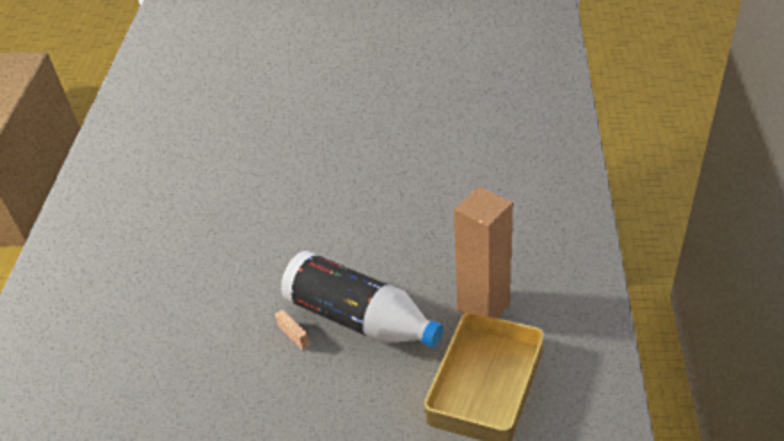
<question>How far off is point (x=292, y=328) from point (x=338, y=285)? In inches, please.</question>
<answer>3.1 inches</answer>
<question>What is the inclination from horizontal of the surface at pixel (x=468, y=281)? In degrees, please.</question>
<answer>90 deg</answer>
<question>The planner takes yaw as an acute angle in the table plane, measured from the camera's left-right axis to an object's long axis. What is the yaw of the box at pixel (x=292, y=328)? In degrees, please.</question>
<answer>51 deg</answer>
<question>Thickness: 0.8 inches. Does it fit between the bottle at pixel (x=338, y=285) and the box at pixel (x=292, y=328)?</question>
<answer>nope</answer>
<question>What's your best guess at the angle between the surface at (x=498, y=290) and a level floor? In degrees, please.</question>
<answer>90 deg</answer>
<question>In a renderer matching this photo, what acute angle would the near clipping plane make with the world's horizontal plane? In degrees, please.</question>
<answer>47 deg</answer>
